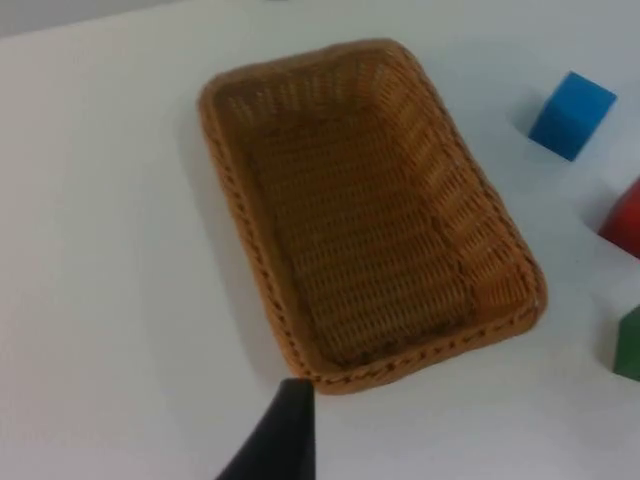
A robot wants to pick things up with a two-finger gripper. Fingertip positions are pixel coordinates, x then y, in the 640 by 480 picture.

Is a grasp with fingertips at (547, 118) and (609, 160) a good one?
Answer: No

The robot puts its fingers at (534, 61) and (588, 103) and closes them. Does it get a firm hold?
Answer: No

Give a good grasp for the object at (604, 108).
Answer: [[536, 102], [603, 140]]

